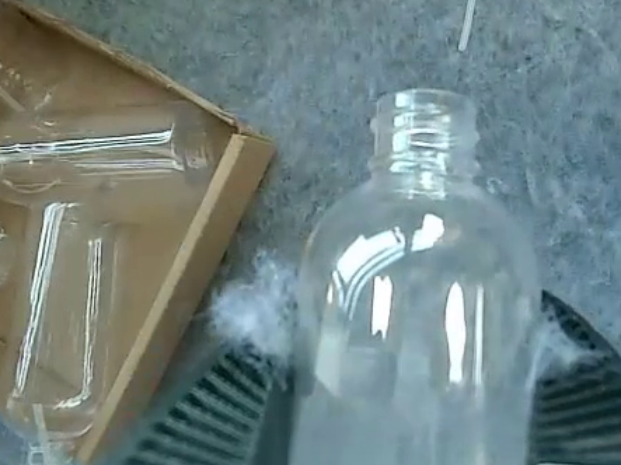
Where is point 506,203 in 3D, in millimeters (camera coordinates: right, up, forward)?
(82, 12, 258)

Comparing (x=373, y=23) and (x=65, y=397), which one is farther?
(x=65, y=397)

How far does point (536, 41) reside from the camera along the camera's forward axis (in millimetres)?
252

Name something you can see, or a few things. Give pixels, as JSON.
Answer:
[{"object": "bottle", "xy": [410, 348]}]

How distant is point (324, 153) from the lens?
282 millimetres

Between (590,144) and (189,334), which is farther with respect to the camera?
(189,334)

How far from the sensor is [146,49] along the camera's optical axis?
0.306m

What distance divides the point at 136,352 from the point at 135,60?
13.3 cm

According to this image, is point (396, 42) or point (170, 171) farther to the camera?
point (170, 171)

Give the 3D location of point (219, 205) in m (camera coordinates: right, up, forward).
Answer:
(-0.036, 0.011, 0.255)

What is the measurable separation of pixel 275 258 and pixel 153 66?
0.108 metres

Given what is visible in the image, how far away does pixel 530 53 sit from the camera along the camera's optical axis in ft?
0.830

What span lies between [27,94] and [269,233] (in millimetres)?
133

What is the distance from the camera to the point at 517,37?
0.835 ft

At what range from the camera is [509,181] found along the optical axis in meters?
0.257

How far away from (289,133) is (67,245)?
0.124 m

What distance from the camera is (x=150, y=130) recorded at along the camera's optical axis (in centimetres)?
30.5

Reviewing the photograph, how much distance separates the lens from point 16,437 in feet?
1.107
